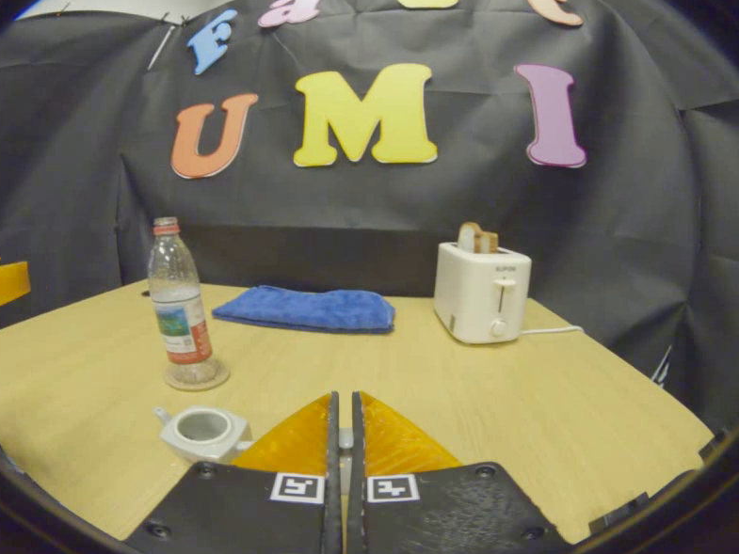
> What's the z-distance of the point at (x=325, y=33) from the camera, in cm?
63.3 cm
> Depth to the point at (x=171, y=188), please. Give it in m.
0.787 m
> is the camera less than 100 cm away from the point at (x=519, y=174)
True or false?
true
